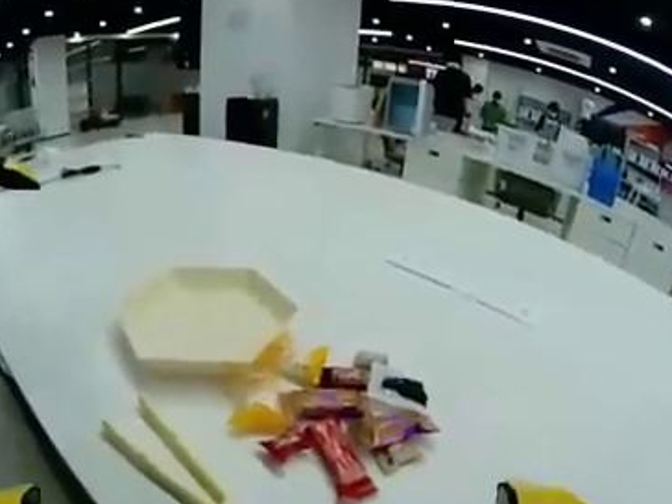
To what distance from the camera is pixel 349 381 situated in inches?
15.26

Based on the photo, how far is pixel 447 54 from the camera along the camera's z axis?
6166 millimetres

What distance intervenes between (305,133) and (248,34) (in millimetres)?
1018

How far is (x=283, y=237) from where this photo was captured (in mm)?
734

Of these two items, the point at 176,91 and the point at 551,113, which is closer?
the point at 551,113

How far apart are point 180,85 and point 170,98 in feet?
0.871

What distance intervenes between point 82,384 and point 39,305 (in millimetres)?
201

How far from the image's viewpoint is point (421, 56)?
6174mm

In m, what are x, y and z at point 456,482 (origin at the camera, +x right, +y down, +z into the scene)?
(0.119, 0.200, 0.298)

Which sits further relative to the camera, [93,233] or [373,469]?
[93,233]

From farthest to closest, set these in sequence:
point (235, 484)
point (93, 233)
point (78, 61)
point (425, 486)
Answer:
1. point (78, 61)
2. point (93, 233)
3. point (425, 486)
4. point (235, 484)

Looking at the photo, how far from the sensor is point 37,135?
179.42 inches

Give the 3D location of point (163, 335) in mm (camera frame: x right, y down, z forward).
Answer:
(-202, 95, 420)

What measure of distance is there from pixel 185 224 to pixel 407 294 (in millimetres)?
452

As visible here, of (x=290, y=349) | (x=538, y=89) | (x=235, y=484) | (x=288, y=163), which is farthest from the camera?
(x=538, y=89)

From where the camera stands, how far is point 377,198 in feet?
3.460

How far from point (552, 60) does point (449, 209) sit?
6681 mm

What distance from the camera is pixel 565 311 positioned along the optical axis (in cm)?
63.9

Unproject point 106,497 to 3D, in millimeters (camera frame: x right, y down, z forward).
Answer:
(-180, 193, 226)

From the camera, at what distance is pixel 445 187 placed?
2.524 m

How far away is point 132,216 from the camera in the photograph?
763mm

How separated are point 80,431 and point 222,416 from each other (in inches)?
5.58

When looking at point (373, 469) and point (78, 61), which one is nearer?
point (373, 469)
